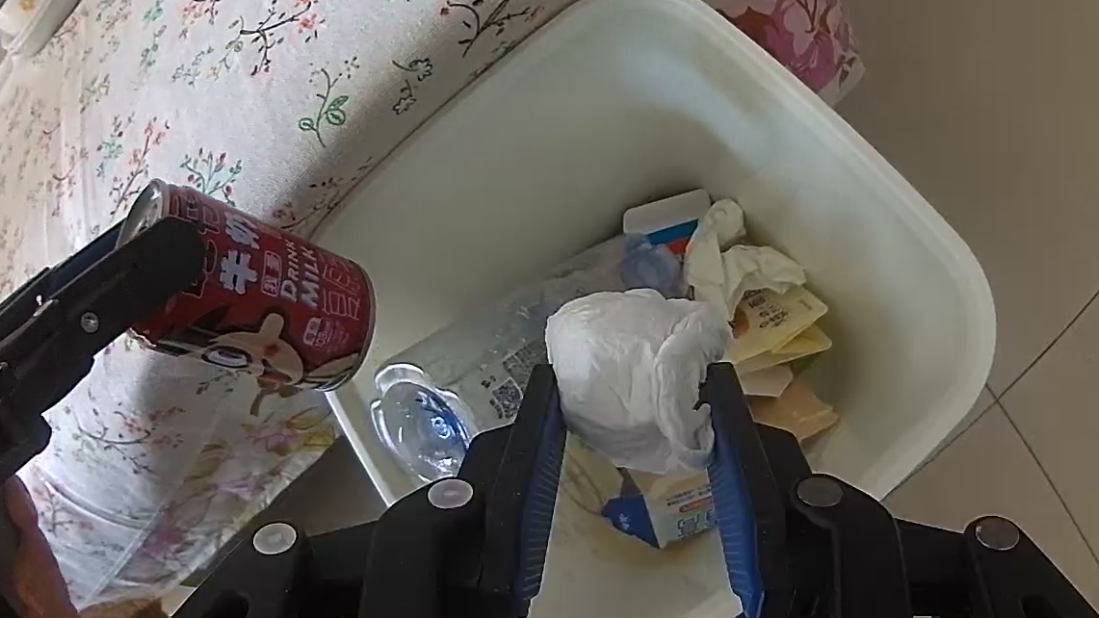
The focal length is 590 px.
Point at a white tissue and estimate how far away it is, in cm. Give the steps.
Position in the image: (633, 354)
Edge pixels: (614, 462), (646, 289)
Apparent span = √((646 − 614)² + (462 − 289)²) = 176 px
True span ≈ 3.5 cm
Distance from the camera = focal length × true span / apparent span = 590 × 3.5 / 176 = 11.7 cm
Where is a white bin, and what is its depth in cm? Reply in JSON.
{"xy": [639, 98], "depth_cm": 29.8}
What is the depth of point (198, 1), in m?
0.252
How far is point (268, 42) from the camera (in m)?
0.217
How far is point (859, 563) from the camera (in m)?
0.063
